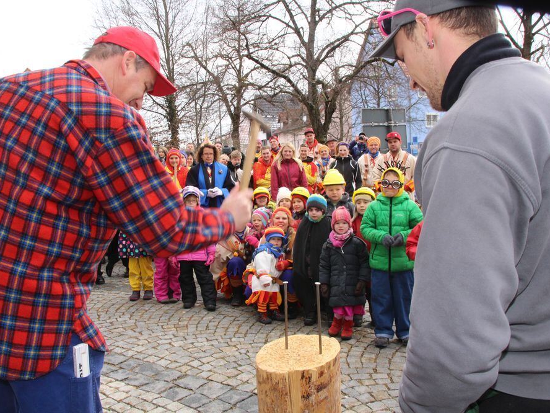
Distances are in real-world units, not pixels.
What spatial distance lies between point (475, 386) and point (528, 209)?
16.1 inches

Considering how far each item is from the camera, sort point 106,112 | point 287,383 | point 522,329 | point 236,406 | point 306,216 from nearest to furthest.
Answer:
point 522,329 → point 106,112 → point 287,383 → point 236,406 → point 306,216

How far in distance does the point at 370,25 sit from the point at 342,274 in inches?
603

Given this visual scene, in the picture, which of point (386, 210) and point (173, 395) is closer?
point (173, 395)

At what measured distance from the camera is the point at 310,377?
2.89 m

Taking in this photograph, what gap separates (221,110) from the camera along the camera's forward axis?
23.2 metres

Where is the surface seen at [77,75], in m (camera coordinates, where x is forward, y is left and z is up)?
(1.66, 0.68, 0.45)

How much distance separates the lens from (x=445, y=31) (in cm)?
129

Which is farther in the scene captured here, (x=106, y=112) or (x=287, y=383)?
(x=287, y=383)

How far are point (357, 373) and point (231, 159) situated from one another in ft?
22.4

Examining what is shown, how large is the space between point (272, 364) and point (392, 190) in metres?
2.66

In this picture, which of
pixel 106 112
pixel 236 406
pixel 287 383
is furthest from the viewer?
pixel 236 406

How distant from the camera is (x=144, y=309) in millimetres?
6362

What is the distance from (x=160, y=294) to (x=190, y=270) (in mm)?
686

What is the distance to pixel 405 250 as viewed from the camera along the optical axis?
486 centimetres

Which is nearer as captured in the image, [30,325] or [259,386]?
[30,325]

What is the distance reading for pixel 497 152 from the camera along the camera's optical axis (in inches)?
41.5

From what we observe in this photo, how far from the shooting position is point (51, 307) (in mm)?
1591

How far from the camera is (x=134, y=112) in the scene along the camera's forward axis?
66.5 inches

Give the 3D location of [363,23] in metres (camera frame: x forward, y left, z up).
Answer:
(18.87, -3.40, 7.05)

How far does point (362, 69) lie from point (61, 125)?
18253 millimetres

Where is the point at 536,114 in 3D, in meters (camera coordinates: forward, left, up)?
(1.11, -0.59, 0.21)

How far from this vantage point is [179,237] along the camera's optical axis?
165 cm
